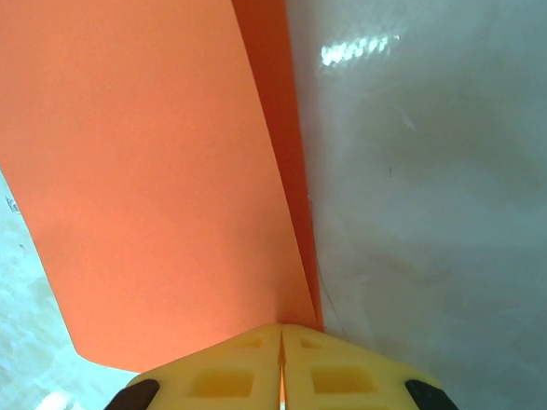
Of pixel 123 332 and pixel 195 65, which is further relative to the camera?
pixel 123 332

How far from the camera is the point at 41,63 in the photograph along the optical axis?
0.081 m

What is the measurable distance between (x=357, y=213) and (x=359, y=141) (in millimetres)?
14

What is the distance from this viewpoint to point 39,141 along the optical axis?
0.306 ft

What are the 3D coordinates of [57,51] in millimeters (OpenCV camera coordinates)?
(-46, -32, 78)

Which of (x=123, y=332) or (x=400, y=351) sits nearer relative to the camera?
(x=400, y=351)

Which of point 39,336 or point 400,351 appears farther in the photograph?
point 39,336

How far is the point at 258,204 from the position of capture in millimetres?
71

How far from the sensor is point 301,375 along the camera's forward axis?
2.54 inches

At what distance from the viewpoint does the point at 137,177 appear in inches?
3.25

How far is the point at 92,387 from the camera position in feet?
0.494

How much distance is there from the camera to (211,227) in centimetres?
7.9

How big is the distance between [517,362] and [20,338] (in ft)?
0.619

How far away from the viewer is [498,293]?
0.061 metres

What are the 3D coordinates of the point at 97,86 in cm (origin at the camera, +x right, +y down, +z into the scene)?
(-3.7, -2.5, 7.6)

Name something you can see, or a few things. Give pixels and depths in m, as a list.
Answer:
- glossy table (450,161): 0.056 m

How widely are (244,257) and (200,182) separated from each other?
1.8 cm

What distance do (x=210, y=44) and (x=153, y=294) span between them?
6.7 cm
